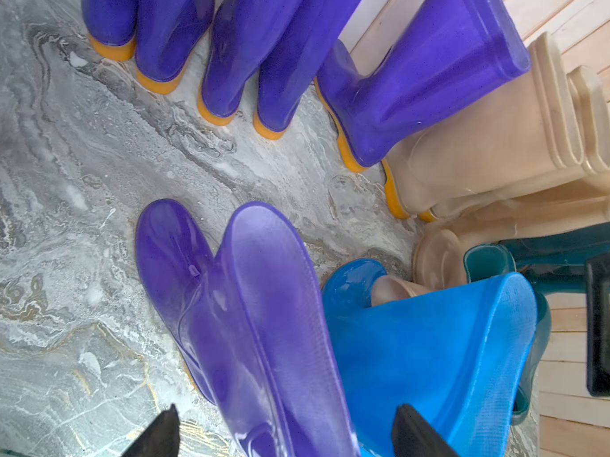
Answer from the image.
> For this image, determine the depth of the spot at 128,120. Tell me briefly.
394mm from the camera.
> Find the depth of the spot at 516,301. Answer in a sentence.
Its depth is about 234mm.
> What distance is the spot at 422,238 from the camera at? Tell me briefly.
Depth: 552mm.
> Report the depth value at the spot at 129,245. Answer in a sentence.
Its depth is about 352mm.
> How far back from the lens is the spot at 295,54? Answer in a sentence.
I'd say 347mm.
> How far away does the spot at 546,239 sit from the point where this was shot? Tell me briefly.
About 565mm from the camera.
